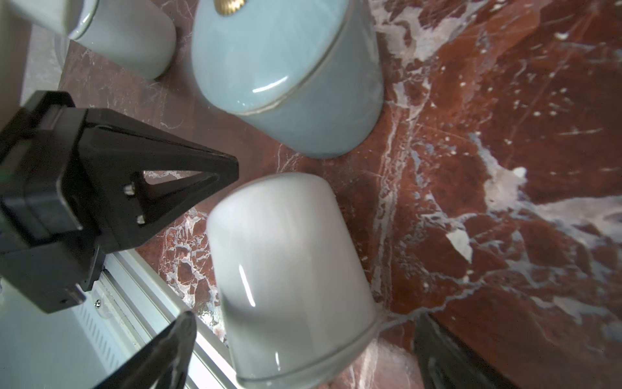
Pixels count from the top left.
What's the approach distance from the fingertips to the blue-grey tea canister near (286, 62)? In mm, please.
Approx. 25 millimeters.

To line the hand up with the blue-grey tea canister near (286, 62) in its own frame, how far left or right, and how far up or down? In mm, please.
7 millimeters to the left; 93 millimeters up.

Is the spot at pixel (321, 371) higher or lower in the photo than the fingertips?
Lower.

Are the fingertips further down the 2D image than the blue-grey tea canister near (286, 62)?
Yes.

